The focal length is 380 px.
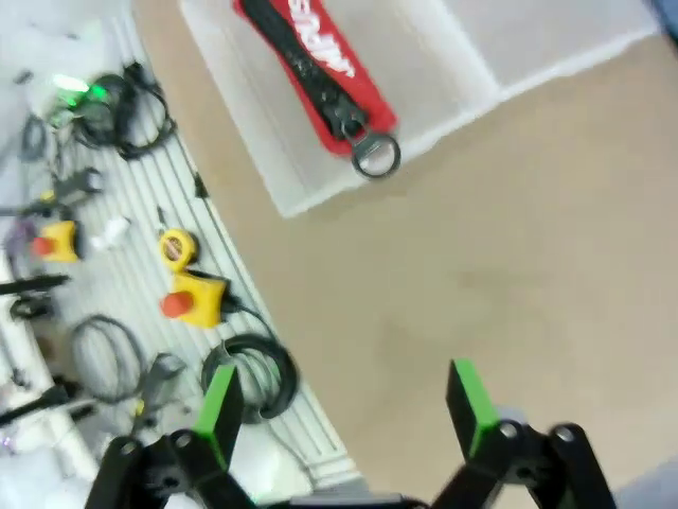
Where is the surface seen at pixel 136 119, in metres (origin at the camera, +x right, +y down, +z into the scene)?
(-0.375, -0.265, 0.610)

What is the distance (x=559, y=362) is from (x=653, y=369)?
131 millimetres

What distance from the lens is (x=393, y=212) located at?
1.267 ft

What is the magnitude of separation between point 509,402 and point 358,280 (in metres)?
0.216

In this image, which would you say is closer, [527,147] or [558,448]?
[558,448]

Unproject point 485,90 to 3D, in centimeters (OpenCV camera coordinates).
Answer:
(12.3, -14.5, 28.6)

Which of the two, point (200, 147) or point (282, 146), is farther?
point (200, 147)

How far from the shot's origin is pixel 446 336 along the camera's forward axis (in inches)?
15.27

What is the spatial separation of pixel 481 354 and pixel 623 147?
0.891ft

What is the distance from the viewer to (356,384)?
42.0 cm

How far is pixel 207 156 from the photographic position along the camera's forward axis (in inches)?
16.97

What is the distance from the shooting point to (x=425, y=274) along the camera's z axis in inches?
15.19

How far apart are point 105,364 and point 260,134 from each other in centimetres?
63.1

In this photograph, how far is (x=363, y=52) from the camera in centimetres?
36.9

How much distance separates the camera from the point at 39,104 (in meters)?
0.541

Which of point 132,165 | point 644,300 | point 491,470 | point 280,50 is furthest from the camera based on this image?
point 132,165

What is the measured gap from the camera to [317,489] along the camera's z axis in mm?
602

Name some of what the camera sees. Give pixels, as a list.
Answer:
- pouch (313, 54)
